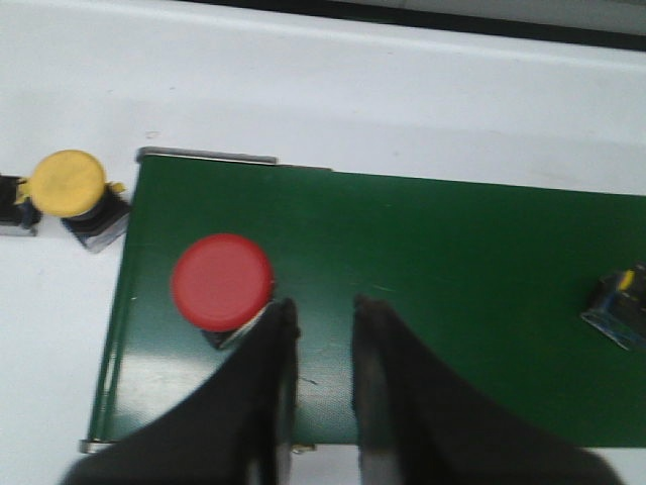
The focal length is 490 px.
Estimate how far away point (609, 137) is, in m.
0.401
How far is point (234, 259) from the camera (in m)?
0.220
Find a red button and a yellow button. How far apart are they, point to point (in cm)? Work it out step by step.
Red button: pixel (223, 277), depth ≈ 21.7 cm
Yellow button: pixel (68, 181), depth ≈ 26.4 cm
Difference in the image plane ≈ 10.2 cm
Depth difference = 26.4 - 21.7 = 4.7 cm
Straight-line distance = sqrt(difference in the image plane^2 + depth difference^2) = sqrt(10.2^2 + 4.7^2) = 11.2 cm
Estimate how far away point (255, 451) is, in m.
0.069
